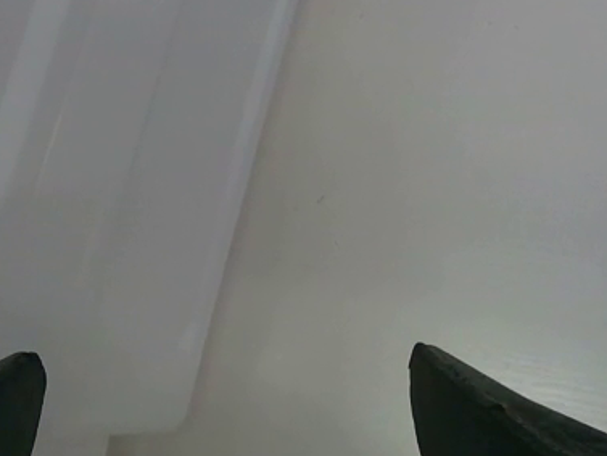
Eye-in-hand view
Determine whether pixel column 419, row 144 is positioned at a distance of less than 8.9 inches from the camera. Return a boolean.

False

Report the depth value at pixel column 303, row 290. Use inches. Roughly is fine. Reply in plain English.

Judging by eye, pixel column 303, row 290 is 18 inches from the camera.

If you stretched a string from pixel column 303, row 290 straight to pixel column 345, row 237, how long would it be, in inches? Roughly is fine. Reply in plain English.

distance from pixel column 303, row 290 to pixel column 345, row 237 is roughly 2 inches

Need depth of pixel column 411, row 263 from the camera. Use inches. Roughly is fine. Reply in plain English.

In camera coordinates, pixel column 411, row 263 has a depth of 18 inches.

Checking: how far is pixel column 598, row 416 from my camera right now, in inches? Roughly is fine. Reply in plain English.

The range from the camera to pixel column 598, row 416 is 16 inches.

